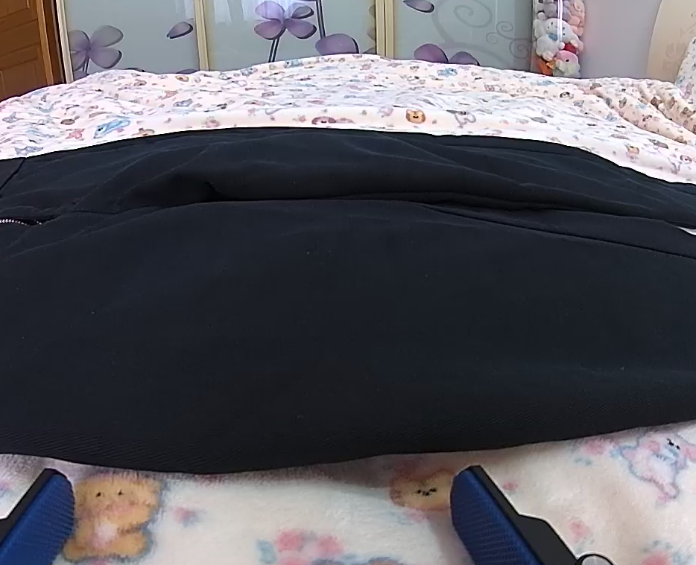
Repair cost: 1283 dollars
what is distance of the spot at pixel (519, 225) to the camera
270 millimeters
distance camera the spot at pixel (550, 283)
198 millimeters
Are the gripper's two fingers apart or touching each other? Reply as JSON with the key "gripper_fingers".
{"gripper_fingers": "apart"}
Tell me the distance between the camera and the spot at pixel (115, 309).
154 millimeters
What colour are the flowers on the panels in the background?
Purple
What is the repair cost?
The repair cost is 1283 dollars.
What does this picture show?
A black garment lies across a bed with soft, cartoon-patterned bedding, seen between two blue-padded gripper fingers, with flower-decorated panels in the background.
